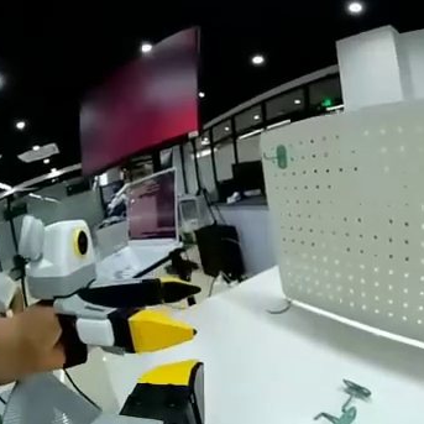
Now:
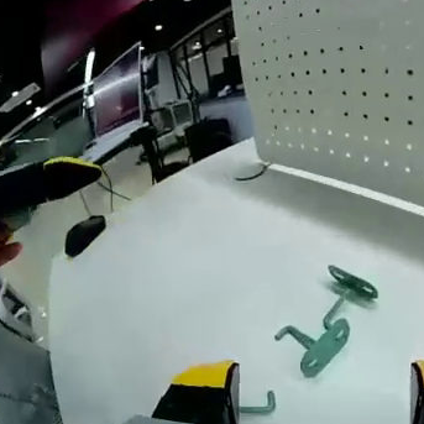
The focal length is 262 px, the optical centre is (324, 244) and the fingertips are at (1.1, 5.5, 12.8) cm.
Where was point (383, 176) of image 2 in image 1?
[385, 315]
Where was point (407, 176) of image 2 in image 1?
[403, 316]
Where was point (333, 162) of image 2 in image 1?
[344, 304]
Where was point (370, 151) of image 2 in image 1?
[371, 301]
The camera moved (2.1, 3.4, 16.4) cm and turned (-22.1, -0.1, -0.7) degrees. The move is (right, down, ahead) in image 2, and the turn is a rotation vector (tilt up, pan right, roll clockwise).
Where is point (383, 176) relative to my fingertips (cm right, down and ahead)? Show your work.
In image 1: (385, 315)
Lens distortion: too large to triangulate
Estimated depth ≈ 28.3 cm
Right of the camera ≈ 6.7 cm
Down from the camera ≈ -7.7 cm
From the fingertips = (right, down, depth) - fingertips = (6.7, -7.7, 28.3) - (1.1, 5.5, 12.8) = (5.6, -13.2, 15.5) cm
Between the fingers? no
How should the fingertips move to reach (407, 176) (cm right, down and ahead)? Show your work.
In image 1: (403, 316)
Lens distortion: too large to triangulate
Estimated depth ≈ 26.3 cm
Right of the camera ≈ 8.8 cm
Down from the camera ≈ -7.3 cm
From the fingertips = (right, down, depth) - fingertips = (8.8, -7.3, 26.3) - (1.1, 5.5, 12.8) = (7.7, -12.8, 13.5) cm
Between the fingers? no
